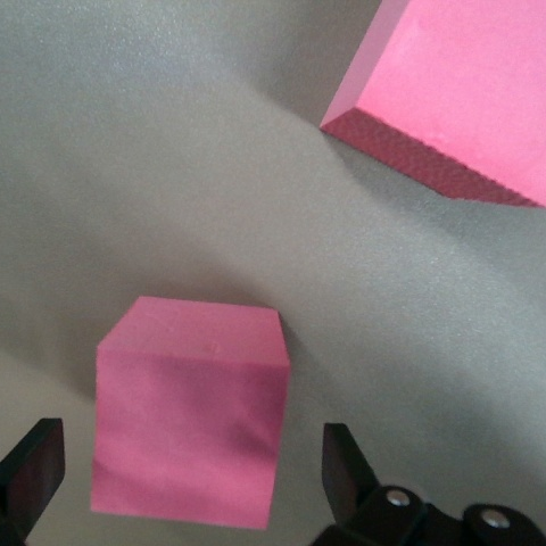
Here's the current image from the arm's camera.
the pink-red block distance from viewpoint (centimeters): 14
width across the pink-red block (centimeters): 6
